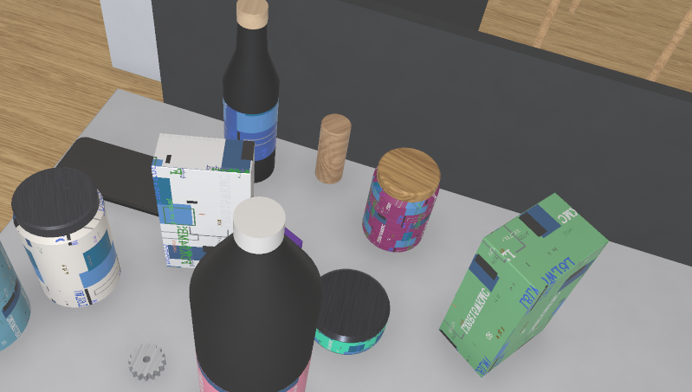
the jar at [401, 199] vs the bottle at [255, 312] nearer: The bottle.
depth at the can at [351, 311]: 26 inches.
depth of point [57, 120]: 74 inches.
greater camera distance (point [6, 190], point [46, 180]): Point [6, 190].
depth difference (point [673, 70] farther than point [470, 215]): 63 inches.
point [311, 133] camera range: 40 inches.
